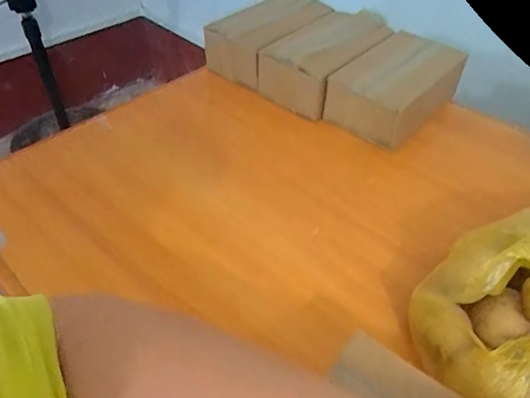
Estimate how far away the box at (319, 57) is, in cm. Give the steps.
Endpoints: (367, 12), (285, 108)
Physical size: about 19.6 cm
Size in pixels = sqrt((367 - 285)^2 + (108 - 12)^2) = 126 px
Focal length: about 450 px
Distance from the camera = focal length * physical size / size in pixels = 450 * 19.6 / 126 = 70.0 cm
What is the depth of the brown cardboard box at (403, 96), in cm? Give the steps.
Endpoints: (338, 70), (439, 107)
Physical size: about 15.5 cm
Size in pixels = sqrt((439 - 338)^2 + (107 - 70)^2) = 108 px
Distance from the camera = focal length * physical size / size in pixels = 450 * 15.5 / 108 = 64.6 cm
